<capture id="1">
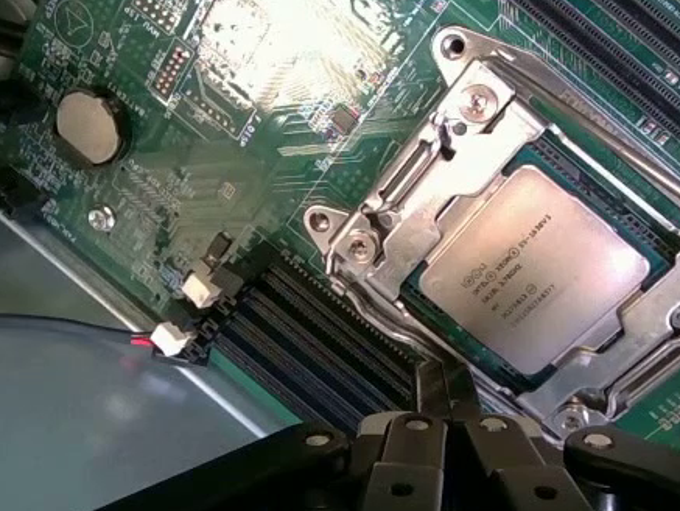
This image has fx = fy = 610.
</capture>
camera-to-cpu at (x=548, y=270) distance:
13.8 cm.
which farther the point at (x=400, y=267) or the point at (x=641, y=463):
The point at (x=400, y=267).
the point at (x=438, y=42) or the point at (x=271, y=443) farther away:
The point at (x=438, y=42).
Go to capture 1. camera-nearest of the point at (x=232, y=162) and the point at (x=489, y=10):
The point at (x=489, y=10).
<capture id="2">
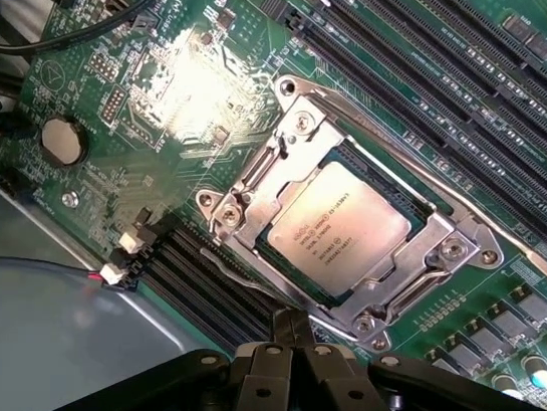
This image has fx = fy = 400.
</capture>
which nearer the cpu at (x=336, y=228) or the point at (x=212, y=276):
The cpu at (x=336, y=228).
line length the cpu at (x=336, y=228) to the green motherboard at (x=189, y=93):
7.7 cm.
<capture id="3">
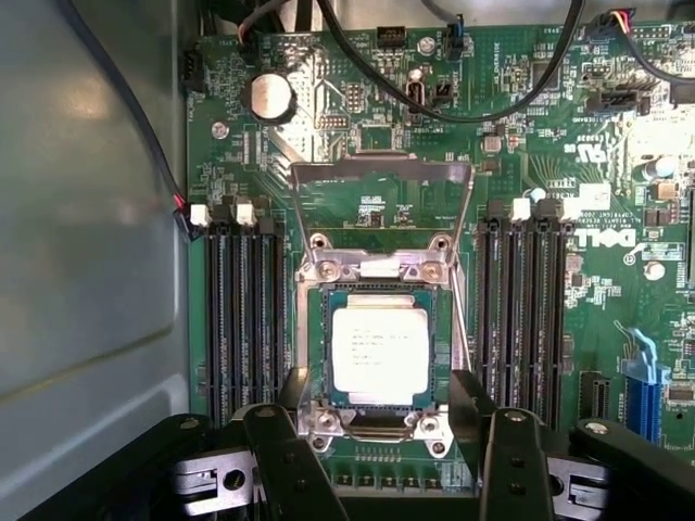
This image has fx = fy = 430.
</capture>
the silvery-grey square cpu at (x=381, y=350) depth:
18.9 cm.
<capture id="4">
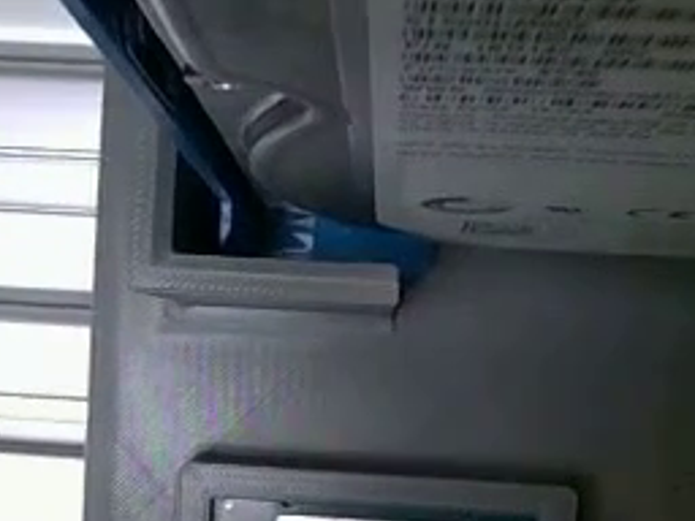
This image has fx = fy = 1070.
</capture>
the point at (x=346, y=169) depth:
10.6 cm.
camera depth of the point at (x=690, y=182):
10.1 cm.
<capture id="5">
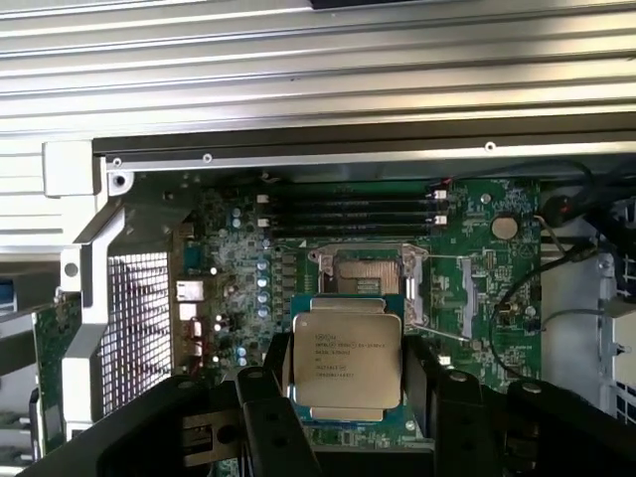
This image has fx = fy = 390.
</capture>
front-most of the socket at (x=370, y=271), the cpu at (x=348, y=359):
The cpu.
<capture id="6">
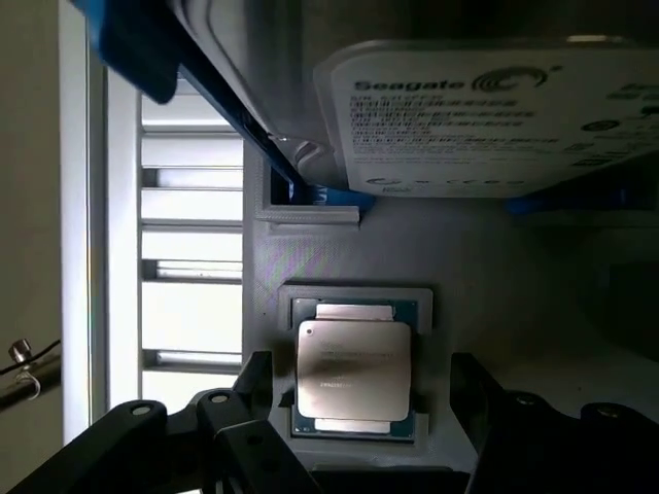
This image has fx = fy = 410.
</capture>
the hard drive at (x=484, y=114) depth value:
5.7 cm.
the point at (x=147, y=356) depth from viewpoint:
18.1 cm.
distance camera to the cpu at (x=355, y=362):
15.0 cm.
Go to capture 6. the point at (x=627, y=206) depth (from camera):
12.5 cm.
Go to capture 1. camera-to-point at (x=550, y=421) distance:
15.5 cm.
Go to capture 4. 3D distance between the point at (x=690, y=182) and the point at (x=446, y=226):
4.1 cm.
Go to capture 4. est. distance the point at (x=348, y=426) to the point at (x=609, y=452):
4.0 cm.
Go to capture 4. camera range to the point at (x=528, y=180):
10.2 cm.
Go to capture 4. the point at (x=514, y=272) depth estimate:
16.6 cm.
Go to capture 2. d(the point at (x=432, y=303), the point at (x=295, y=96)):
9.5 cm.
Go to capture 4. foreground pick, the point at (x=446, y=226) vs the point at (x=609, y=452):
The point at (x=446, y=226).
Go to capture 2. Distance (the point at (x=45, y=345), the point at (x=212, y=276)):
7.0 cm.
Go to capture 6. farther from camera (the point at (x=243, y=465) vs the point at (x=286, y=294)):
The point at (x=286, y=294).
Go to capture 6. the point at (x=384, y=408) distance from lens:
15.0 cm.
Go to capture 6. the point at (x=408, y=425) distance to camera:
15.3 cm.
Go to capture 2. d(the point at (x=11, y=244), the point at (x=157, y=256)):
6.3 cm.
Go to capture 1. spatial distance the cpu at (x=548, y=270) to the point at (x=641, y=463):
5.2 cm.
